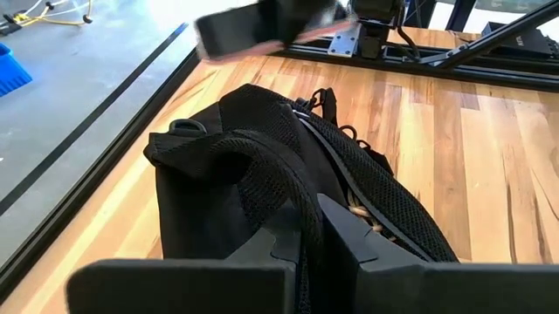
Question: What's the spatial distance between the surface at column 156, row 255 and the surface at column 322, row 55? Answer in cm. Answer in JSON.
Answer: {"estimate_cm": 50.1}

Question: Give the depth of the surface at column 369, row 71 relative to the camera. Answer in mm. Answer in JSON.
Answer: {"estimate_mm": 602}

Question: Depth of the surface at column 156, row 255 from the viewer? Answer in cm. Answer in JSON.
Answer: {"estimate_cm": 37.7}

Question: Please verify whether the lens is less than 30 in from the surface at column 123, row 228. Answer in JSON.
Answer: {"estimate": true}

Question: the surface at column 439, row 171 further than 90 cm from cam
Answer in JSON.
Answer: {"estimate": false}

